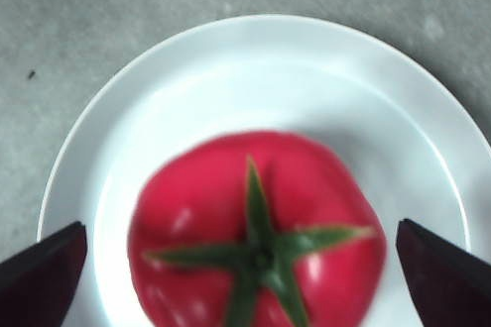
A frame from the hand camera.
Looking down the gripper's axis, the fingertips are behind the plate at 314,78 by 3 in.
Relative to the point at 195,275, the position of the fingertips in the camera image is higher.
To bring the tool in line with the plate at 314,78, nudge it right.
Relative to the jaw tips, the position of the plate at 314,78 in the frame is higher.
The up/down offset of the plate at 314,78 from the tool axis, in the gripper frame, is 1 in up.
